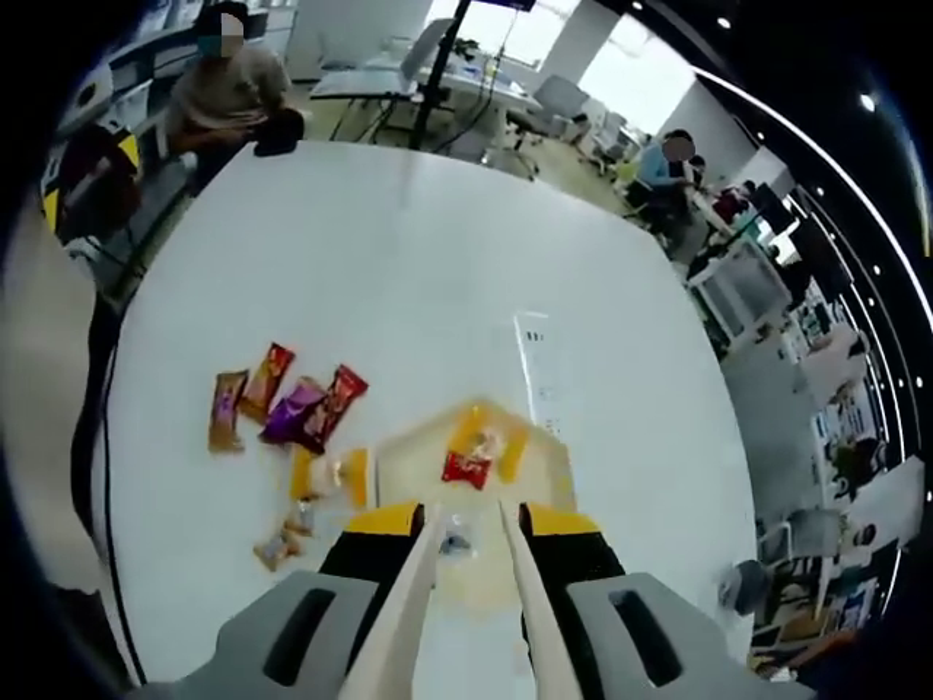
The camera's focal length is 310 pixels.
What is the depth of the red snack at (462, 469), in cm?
31.0
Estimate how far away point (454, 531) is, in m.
0.254
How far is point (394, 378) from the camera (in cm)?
32.2
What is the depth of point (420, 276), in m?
0.401
